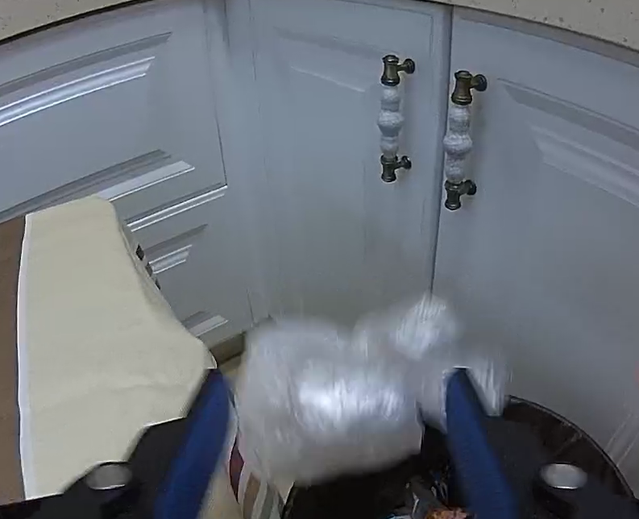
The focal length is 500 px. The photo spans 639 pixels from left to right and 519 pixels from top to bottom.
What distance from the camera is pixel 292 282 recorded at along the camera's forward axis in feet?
2.706

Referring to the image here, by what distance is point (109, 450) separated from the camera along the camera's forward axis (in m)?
0.181

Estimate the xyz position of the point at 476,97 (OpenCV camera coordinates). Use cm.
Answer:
(12.4, -12.8, 36.5)

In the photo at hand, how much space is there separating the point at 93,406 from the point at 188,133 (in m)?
0.573

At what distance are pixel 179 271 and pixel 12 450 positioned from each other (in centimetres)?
64.9

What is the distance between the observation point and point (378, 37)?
0.422 m

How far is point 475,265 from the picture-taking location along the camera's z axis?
0.443 m

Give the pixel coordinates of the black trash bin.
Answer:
(583, 457)

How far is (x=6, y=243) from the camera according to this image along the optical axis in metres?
0.322

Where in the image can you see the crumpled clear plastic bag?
(338, 391)

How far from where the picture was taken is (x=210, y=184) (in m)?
0.774

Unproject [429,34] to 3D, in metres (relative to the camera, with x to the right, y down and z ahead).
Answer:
(0.088, -0.184, 0.370)

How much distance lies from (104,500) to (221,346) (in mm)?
915

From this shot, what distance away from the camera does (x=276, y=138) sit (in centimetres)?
66.3

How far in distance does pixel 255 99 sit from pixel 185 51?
0.124 metres

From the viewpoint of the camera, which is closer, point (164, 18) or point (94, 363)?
point (94, 363)

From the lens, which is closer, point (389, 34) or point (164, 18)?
point (389, 34)

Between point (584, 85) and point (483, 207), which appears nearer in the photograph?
point (584, 85)

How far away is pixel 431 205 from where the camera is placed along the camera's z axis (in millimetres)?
458
